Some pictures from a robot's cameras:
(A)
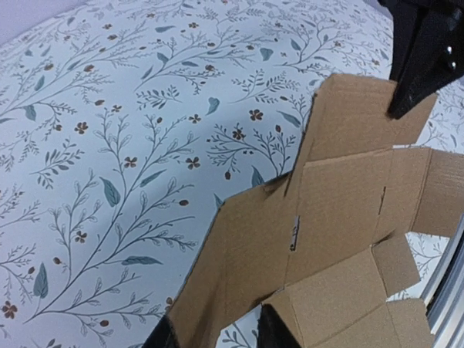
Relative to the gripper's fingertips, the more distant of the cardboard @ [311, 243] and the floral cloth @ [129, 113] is the floral cloth.
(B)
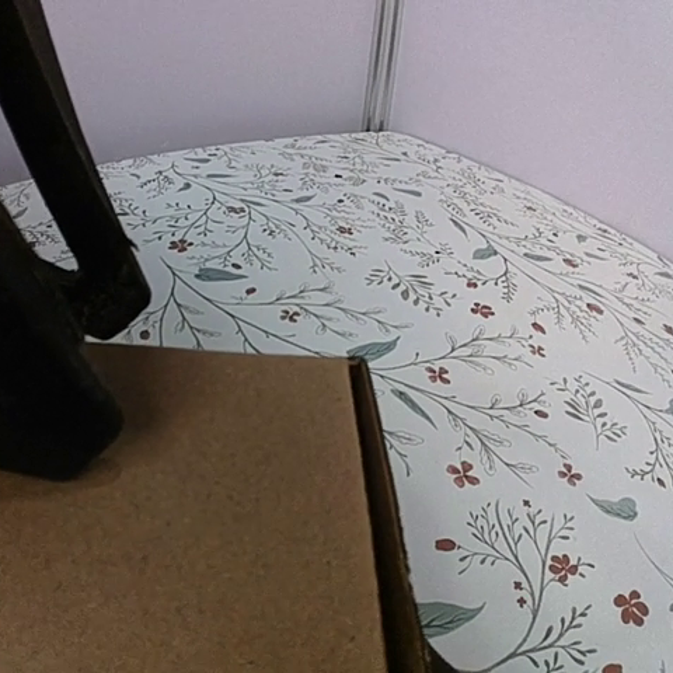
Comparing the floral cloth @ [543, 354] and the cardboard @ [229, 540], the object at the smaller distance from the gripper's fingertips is the cardboard.
